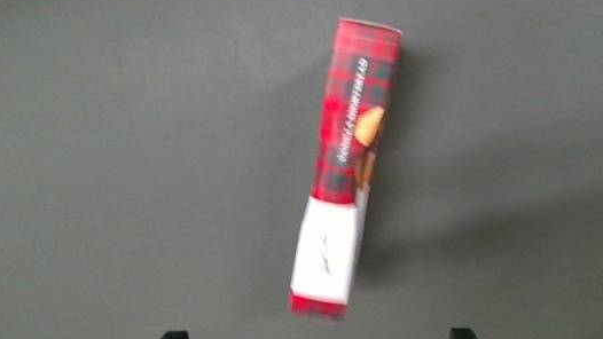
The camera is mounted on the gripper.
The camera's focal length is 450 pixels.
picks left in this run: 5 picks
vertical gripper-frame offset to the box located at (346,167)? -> Up by 1.8 in.
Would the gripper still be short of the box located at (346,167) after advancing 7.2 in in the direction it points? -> No.
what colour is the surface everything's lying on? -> dark grey
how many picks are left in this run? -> 5 picks
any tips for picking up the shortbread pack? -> Grip it gently across its narrow width so the carton and the biscuits inside don't get crushed.
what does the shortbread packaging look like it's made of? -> thin cardboard
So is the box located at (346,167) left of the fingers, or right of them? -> Right.
